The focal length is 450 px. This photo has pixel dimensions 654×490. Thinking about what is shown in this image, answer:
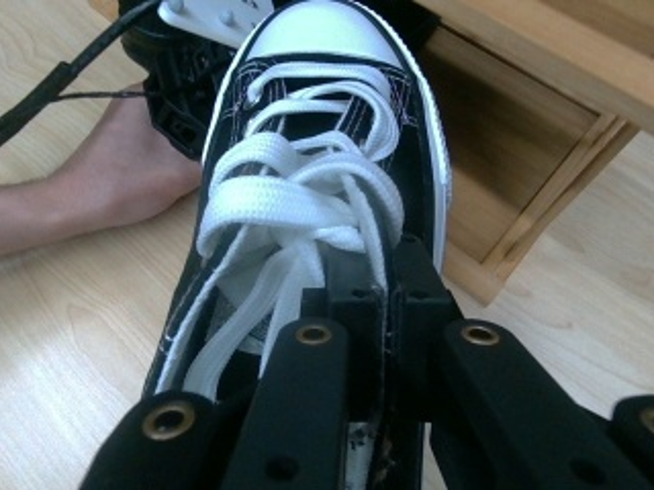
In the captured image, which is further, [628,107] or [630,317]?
[630,317]

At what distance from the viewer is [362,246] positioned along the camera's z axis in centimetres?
9.7

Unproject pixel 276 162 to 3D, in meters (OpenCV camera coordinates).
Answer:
(-0.012, -0.020, 0.107)

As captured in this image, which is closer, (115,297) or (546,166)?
(115,297)

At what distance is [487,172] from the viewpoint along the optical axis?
0.352 metres

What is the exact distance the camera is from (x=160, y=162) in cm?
28.0

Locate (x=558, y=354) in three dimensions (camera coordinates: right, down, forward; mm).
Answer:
(156, 73, 297)

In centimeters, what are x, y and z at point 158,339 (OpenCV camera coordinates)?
(-11.3, 6.4, 29.6)

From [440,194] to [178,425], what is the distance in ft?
0.334

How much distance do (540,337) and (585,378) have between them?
0.037m

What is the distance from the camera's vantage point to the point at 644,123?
147mm

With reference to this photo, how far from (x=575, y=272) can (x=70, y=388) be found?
1.164ft

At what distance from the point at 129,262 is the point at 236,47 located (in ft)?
0.562

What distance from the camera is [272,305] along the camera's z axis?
0.108 m

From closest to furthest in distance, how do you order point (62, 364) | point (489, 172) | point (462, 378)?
1. point (462, 378)
2. point (62, 364)
3. point (489, 172)

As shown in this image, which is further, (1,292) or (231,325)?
(1,292)

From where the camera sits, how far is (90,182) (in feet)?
0.881

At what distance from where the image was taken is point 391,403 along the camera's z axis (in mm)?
84

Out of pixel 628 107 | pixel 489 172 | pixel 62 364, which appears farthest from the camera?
pixel 489 172

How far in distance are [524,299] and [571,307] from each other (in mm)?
33

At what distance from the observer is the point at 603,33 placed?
0.161m

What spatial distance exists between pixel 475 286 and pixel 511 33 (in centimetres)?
18.7

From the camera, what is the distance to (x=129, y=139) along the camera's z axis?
0.274 meters
